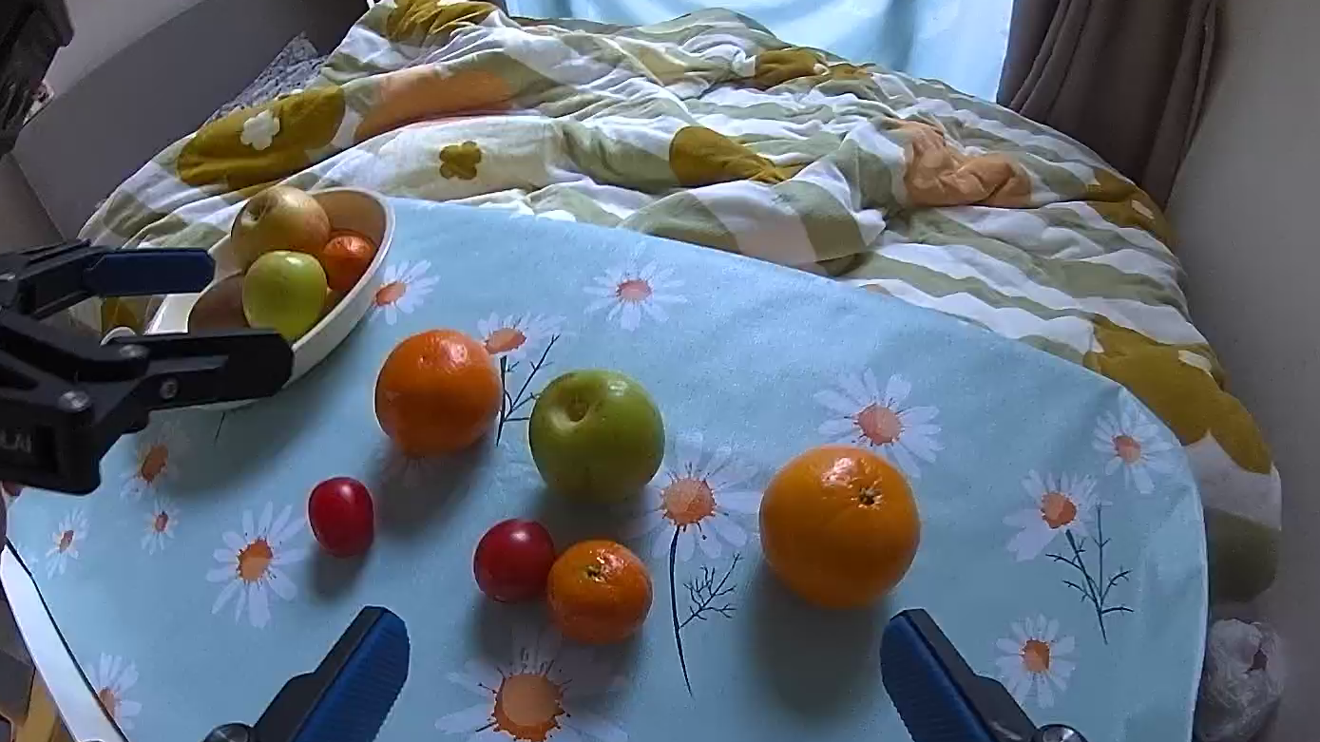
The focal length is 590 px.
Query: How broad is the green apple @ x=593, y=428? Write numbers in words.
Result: five centimetres
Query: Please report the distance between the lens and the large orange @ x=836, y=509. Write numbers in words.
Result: eighteen centimetres
